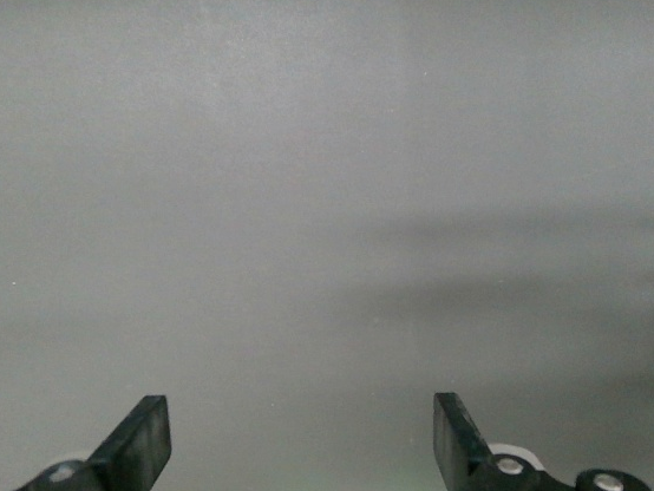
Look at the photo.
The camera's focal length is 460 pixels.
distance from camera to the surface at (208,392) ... 60.8 centimeters
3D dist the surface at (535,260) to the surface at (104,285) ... 53.0 centimeters
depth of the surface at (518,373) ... 58.1 centimeters
